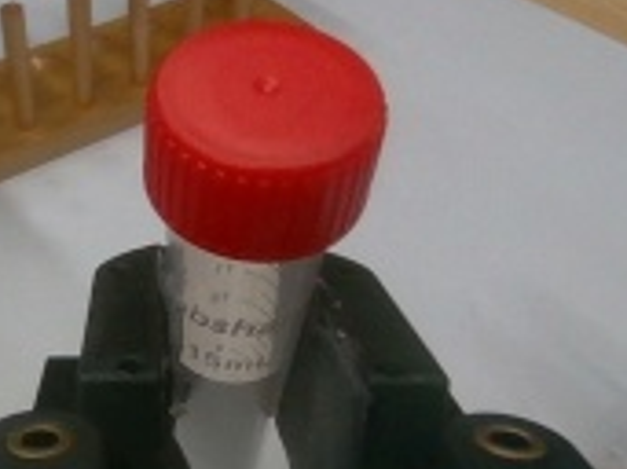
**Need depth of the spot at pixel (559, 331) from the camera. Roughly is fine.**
Approximately 32 centimetres.

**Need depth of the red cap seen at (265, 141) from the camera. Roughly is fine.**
Approximately 5 centimetres.

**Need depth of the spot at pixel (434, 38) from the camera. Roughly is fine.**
Approximately 46 centimetres.

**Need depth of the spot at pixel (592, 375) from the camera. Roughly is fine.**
Approximately 30 centimetres.

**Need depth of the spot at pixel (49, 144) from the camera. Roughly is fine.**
Approximately 34 centimetres.

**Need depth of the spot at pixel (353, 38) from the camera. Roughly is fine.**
Approximately 45 centimetres.

